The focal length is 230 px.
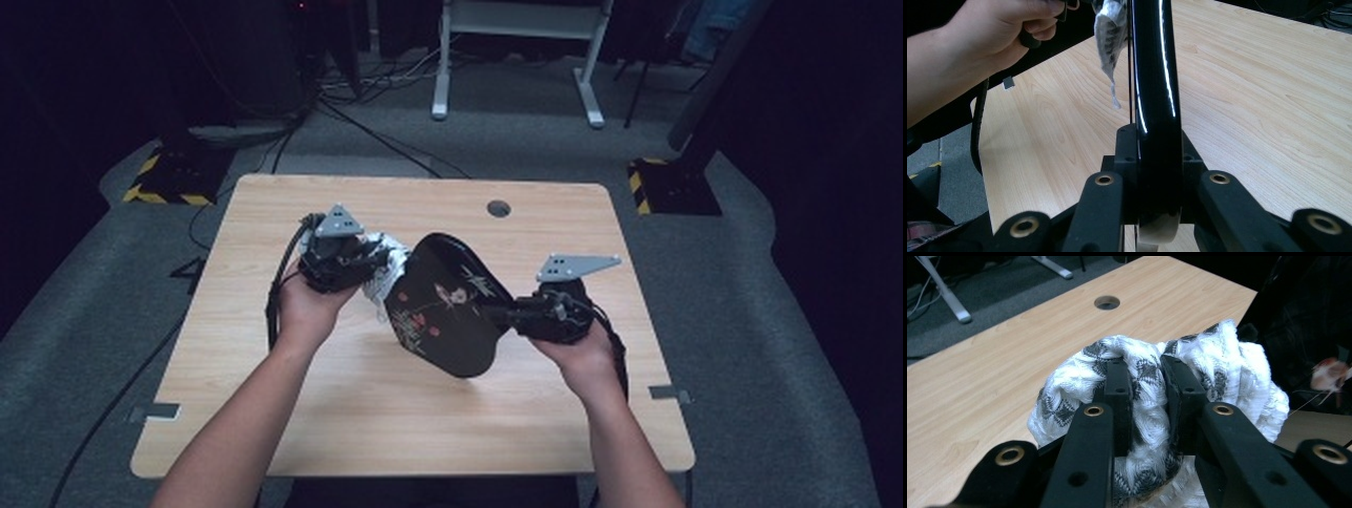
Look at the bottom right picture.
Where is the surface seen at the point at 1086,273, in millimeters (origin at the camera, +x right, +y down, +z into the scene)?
(-341, -854, 1781)

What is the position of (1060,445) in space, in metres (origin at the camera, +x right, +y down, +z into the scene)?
(-0.022, 0.020, 0.072)

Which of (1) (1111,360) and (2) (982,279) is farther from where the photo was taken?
(2) (982,279)

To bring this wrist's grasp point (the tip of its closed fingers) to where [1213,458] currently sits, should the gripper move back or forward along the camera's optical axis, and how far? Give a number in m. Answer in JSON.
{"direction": "back", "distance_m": 0.039}

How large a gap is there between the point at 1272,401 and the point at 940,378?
0.39 meters

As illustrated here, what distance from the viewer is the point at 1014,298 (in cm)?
157.6

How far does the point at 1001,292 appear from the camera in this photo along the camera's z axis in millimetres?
1620

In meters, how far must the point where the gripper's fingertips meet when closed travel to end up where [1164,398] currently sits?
0.02

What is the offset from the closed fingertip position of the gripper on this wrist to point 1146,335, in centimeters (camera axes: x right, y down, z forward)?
(1.9, -8.0, 26.7)

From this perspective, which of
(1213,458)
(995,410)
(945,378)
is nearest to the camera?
(1213,458)

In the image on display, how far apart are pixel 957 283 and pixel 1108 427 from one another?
218.0 centimetres

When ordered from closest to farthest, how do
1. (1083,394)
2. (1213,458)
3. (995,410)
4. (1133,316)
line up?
(1213,458)
(1083,394)
(995,410)
(1133,316)

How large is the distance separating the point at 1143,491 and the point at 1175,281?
1.606ft

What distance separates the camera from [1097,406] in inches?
3.00

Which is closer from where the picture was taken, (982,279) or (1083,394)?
(1083,394)

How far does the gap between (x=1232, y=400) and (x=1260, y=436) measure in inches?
1.57

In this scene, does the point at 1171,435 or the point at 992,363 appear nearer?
the point at 1171,435

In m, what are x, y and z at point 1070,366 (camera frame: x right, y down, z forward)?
(-0.027, -0.007, 0.103)

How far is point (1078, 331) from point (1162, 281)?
0.23 metres

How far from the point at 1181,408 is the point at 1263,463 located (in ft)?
0.11

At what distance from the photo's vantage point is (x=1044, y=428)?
0.332ft

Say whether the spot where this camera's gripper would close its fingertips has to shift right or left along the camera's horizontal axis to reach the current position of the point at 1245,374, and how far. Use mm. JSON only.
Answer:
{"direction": "right", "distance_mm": 42}

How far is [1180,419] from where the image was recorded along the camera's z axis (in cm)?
8.4

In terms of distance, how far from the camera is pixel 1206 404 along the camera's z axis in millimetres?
79

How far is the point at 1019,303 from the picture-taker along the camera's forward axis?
1538 millimetres

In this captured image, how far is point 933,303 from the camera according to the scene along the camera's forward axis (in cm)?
151.9

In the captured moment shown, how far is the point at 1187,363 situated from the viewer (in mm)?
106
